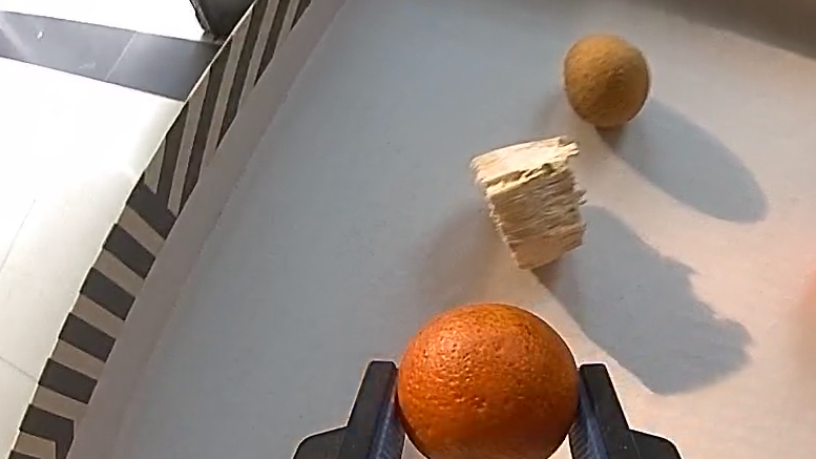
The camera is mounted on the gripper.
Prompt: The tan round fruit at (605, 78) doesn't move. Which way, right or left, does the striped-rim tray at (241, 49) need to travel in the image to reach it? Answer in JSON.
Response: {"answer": "right"}

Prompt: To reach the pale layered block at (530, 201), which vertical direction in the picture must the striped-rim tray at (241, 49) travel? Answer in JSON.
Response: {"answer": "down"}

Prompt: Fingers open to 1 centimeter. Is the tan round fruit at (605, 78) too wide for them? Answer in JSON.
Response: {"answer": true}

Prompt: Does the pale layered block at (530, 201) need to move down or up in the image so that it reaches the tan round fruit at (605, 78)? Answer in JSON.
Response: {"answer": "up"}

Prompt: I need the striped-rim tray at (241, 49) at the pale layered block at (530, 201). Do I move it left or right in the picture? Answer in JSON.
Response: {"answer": "right"}

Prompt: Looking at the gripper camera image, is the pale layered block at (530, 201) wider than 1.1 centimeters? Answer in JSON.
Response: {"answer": true}

